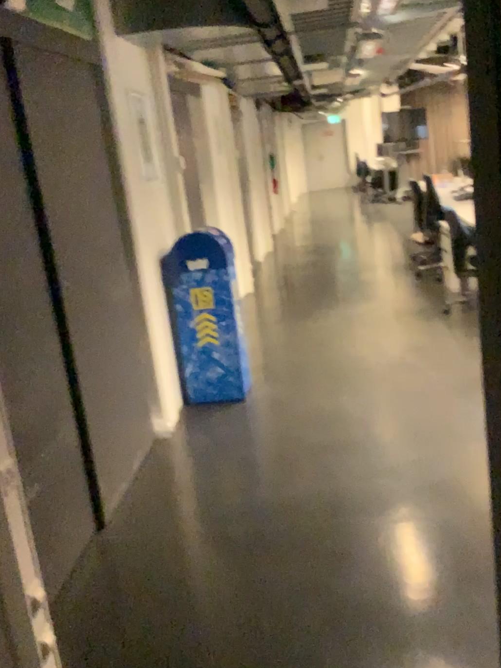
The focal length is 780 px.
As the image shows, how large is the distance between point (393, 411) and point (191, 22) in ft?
8.04

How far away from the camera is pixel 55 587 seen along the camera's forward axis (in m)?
2.84

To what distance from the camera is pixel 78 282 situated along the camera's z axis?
133 inches

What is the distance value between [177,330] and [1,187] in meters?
2.22

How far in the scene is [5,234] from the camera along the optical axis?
2747 millimetres

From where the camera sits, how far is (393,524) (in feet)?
10.2

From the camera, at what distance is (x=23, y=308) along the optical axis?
9.43 ft

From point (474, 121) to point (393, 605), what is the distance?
6.59 ft

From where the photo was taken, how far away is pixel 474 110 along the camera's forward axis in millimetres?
935

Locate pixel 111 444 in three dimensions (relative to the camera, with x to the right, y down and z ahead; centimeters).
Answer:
(-63, 50, 357)

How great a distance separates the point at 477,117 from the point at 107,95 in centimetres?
343

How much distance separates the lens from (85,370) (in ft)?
11.0

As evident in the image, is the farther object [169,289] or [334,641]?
[169,289]

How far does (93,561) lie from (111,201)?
5.87ft

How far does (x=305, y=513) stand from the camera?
10.9ft

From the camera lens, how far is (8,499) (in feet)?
7.35

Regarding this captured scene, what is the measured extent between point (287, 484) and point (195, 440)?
863mm

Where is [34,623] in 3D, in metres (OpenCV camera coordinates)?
(-0.65, 0.87, 2.35)

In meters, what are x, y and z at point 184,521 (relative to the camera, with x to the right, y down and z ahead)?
(-0.29, 0.81, 3.39)
